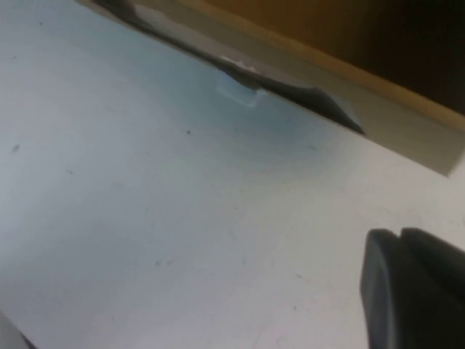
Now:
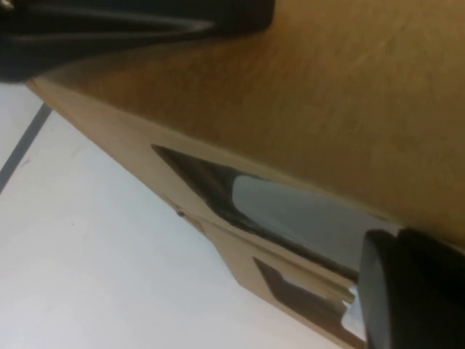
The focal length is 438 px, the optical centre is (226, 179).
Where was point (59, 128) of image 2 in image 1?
out of view
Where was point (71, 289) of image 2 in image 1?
out of view
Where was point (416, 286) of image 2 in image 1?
on the gripper
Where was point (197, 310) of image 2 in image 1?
out of view
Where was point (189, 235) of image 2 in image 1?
out of view
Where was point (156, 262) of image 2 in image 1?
out of view
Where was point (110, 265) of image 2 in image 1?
out of view
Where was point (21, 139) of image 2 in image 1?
out of view
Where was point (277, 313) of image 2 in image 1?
out of view
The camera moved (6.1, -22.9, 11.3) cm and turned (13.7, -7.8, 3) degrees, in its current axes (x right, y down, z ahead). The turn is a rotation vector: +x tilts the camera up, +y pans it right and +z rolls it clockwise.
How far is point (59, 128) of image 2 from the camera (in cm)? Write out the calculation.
Same point in image 1: out of view, so can't triangulate
Estimated depth ≈ 66.1 cm
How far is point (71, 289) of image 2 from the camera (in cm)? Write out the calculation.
Same point in image 1: out of view, so can't triangulate
Estimated depth ≈ 49.2 cm
